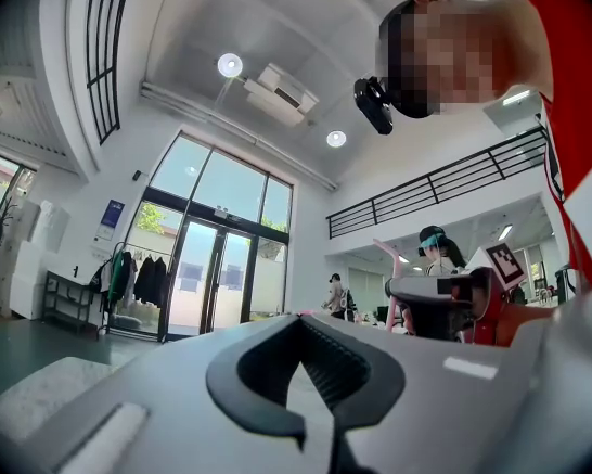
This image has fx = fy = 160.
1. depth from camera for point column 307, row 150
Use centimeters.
~526.9 centimeters
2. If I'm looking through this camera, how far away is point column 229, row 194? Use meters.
~3.727 meters
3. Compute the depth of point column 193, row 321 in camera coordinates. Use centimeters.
~260.2 centimeters
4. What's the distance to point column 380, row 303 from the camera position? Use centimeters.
~630.8 centimeters
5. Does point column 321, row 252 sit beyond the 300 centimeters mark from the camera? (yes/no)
yes
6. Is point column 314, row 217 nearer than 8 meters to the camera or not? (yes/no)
yes
